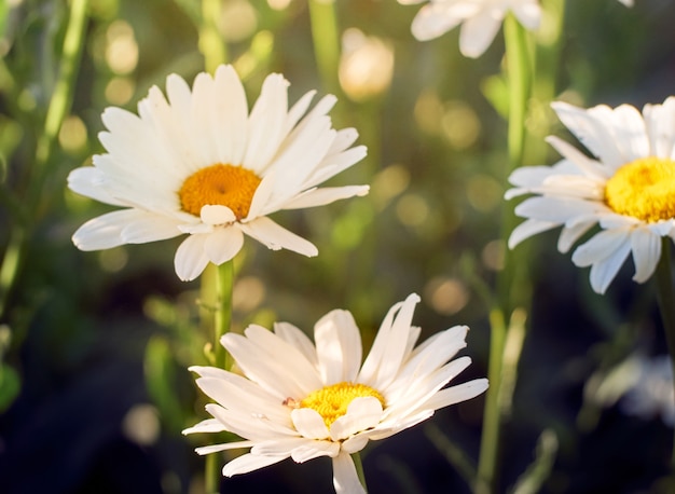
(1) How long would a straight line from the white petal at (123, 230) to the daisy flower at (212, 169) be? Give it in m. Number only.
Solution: 0.038
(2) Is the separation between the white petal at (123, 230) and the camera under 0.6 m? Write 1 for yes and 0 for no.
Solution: 1
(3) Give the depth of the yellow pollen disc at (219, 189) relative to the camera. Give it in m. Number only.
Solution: 0.333
